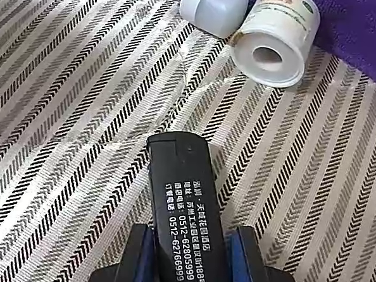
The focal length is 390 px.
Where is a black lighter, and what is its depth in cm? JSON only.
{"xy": [188, 235], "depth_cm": 11.3}
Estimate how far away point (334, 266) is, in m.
0.123
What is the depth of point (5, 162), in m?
0.132
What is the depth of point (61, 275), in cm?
11.6
